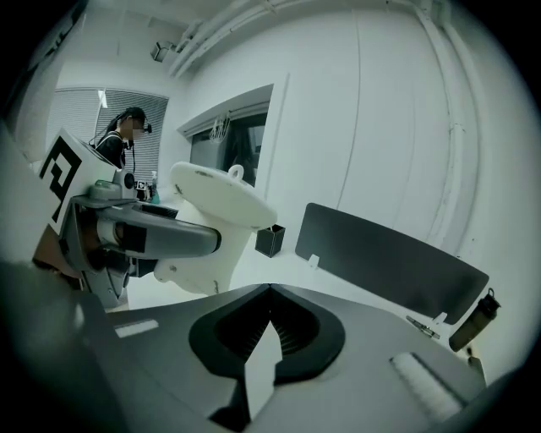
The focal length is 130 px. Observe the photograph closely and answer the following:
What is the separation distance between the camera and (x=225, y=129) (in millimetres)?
1241

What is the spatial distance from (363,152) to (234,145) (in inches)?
53.04

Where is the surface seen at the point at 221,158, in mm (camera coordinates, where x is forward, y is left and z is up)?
(1347, 571, 678)

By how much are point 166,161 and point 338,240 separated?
8.790 ft

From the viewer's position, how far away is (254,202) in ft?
0.30

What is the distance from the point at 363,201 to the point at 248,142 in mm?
1455

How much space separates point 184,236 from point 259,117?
1.38 m

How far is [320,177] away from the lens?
637mm

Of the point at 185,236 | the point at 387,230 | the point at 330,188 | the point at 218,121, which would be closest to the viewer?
the point at 185,236

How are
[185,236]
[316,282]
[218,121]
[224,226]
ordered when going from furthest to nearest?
[218,121] > [316,282] > [224,226] > [185,236]

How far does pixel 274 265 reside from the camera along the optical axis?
467 mm

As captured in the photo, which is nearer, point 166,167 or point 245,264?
point 245,264

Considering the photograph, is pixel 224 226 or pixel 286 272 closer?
pixel 224 226

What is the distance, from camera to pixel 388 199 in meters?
0.47

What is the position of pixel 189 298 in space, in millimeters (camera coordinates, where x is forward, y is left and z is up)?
(274, 219, -218)

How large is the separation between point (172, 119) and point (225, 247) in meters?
2.72

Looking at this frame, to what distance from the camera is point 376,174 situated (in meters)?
0.48

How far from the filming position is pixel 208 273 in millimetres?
112

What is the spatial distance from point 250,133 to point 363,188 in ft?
4.64

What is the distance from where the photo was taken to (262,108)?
3.046 ft

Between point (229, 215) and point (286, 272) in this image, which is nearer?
point (229, 215)

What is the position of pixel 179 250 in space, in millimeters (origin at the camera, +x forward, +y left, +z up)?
(80, 67, -24)

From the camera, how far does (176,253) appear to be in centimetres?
7.8
